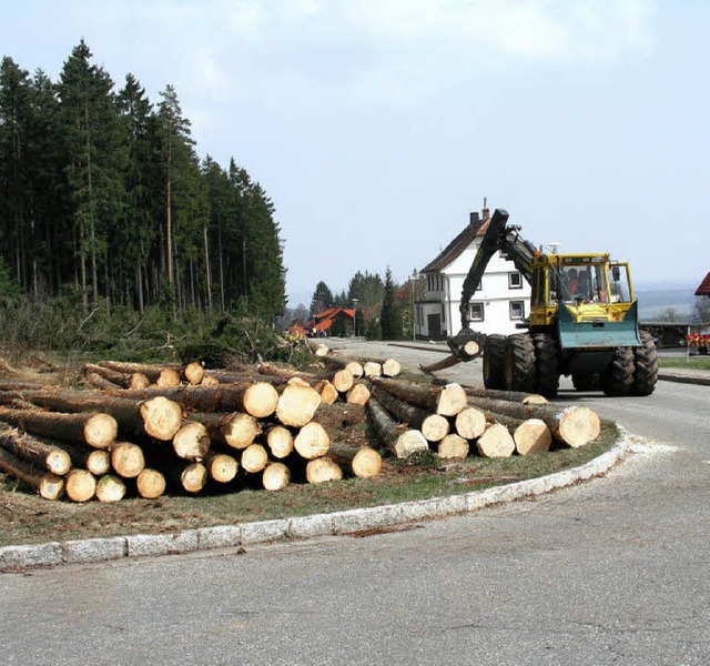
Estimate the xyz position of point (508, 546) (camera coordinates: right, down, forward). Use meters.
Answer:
(1.22, 1.69, 7.42)

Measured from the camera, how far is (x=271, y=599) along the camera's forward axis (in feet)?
20.5

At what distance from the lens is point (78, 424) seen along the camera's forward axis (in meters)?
10.4

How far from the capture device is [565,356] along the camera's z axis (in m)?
19.7

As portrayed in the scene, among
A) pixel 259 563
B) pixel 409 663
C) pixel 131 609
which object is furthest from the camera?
pixel 259 563

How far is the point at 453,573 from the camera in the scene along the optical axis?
6.70 meters

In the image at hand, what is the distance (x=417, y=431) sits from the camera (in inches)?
451

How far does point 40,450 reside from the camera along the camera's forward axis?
35.1 ft

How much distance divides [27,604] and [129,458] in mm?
3711

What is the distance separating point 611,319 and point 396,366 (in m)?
6.04

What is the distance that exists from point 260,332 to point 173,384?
5700 mm

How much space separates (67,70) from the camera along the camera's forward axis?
5275cm

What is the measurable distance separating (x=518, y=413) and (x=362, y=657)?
782 centimetres

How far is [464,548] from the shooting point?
7.42m

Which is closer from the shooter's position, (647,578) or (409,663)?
(409,663)

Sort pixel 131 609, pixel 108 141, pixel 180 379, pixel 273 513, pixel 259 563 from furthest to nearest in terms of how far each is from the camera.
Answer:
pixel 108 141, pixel 180 379, pixel 273 513, pixel 259 563, pixel 131 609

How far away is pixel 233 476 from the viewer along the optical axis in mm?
9844

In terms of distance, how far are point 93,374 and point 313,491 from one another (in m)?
13.5

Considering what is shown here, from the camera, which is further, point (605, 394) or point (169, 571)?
point (605, 394)

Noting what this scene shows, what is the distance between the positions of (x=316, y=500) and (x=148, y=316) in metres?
24.8

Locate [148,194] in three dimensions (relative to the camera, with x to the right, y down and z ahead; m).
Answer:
(-13.56, -9.05, 61.28)

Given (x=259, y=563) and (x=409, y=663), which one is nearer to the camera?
(x=409, y=663)

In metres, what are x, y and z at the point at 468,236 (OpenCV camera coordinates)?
(9.61, -8.11, 79.00)
